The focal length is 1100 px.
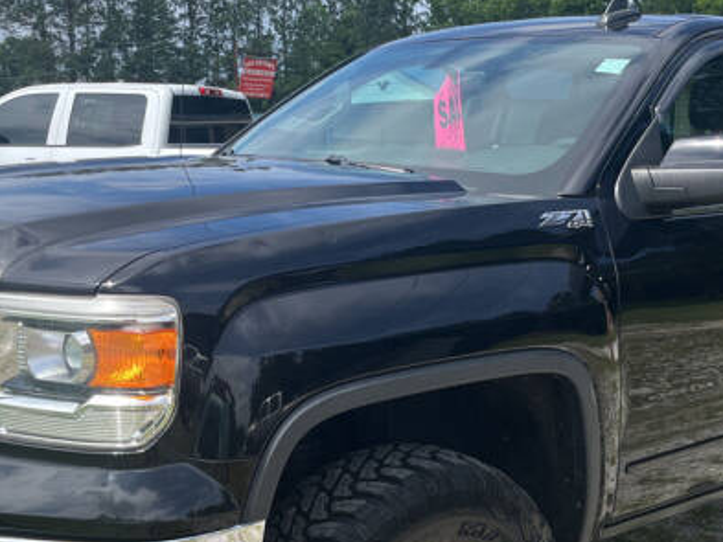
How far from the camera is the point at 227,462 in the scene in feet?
7.04

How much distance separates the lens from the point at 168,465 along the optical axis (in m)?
2.12

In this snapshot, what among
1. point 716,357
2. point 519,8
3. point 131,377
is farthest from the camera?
point 519,8

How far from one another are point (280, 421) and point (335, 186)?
0.80 meters

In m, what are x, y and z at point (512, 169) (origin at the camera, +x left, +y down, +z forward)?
(-0.42, -0.28, 3.06)

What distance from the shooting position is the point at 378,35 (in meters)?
80.1

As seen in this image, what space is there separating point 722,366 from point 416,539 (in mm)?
1193

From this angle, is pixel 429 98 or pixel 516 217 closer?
pixel 516 217

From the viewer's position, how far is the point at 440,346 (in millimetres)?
2439

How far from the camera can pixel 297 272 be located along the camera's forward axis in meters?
2.27

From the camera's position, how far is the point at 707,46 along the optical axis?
334 cm

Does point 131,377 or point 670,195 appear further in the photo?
point 670,195

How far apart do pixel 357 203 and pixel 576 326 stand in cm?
62

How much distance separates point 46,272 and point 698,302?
1744 millimetres

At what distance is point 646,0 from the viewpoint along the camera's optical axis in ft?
206

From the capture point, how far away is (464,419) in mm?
2880

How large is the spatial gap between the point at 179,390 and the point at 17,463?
0.35m

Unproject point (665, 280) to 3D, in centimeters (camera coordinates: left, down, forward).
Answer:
(-82, 2, 291)

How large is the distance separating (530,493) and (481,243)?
31.1 inches

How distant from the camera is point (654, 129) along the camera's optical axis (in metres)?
3.05

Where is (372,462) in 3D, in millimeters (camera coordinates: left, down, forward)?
(-26, 429, 2459)

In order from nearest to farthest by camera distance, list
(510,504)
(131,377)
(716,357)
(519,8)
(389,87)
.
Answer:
(131,377) → (510,504) → (716,357) → (389,87) → (519,8)
